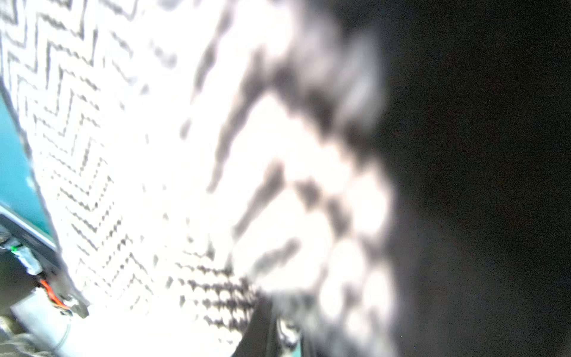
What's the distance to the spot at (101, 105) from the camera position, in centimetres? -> 9.4
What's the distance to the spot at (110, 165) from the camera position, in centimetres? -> 10.6
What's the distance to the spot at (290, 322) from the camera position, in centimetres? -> 6.2
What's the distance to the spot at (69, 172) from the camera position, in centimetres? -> 12.1
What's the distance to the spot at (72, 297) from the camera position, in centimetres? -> 23.8
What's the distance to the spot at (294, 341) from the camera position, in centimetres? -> 5.7
